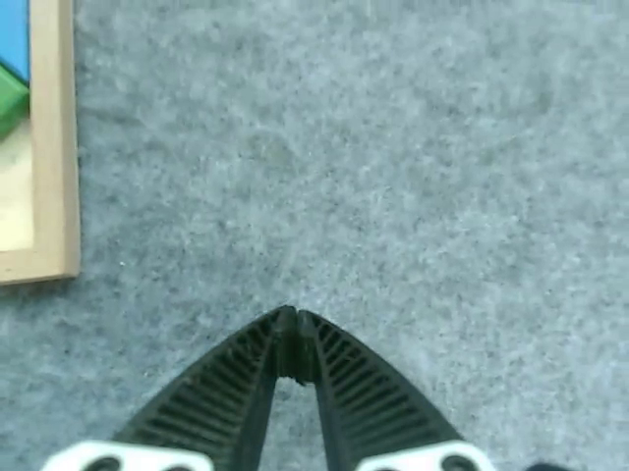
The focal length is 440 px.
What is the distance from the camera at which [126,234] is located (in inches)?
5.45

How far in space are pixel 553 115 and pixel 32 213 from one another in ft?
0.55

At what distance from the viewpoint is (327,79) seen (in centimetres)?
14.5

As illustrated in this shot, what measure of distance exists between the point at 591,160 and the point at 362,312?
0.09m

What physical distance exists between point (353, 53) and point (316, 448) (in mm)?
124

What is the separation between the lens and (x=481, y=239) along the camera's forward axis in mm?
138

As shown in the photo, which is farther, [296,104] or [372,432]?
[296,104]

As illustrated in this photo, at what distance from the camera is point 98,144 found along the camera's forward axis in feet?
0.47

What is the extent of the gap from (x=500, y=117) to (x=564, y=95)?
0.87 inches

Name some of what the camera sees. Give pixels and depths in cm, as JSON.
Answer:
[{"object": "square wooden tray", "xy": [55, 147], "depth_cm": 13.4}]

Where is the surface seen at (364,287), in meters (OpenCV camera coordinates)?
(0.012, 0.016, 0.136)

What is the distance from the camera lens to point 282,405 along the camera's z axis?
131mm

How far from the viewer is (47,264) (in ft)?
0.42

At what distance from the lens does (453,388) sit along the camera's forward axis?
0.13m

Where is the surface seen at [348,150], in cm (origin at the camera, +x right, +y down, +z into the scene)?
(0.7, -2.7, 14.2)

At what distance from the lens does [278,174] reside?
141 millimetres
